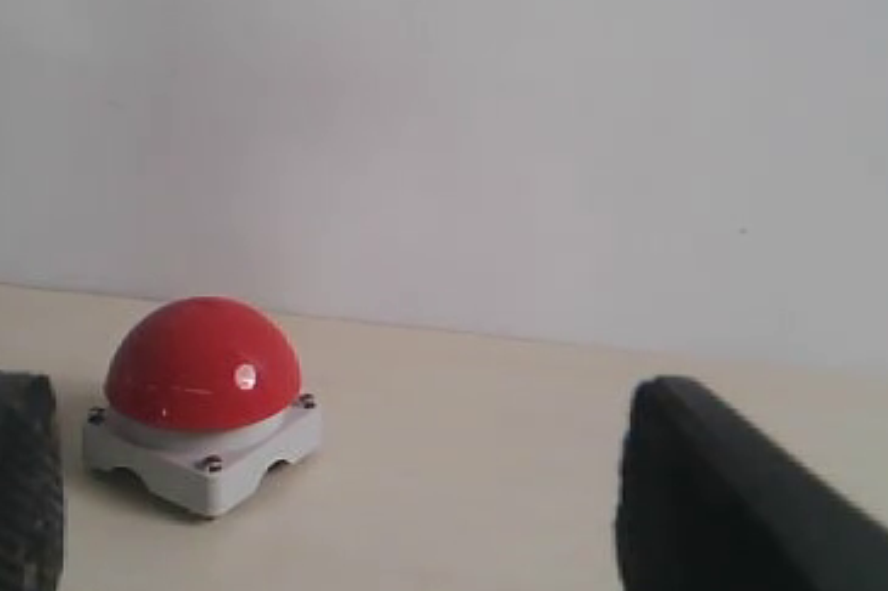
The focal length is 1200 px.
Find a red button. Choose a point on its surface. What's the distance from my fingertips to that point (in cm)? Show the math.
Where the fingertips would meet: pixel (352, 466), depth: about 12.0 cm
Red button: pixel (208, 363), depth: about 52.7 cm
Forward = object depth - fingertip depth = 52.7 - 12.0 = 40.7 cm
Right of the fingertips: about -5.8 cm
Down from the fingertips: about 6.9 cm
Total distance = sqrt(forward^2 + right^2 + down^2) = sqrt(40.7^2 + (-5.8)^2 + 6.9^2) = 41.7 cm
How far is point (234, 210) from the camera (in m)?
0.72
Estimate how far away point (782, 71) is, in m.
0.63
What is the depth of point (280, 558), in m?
0.50
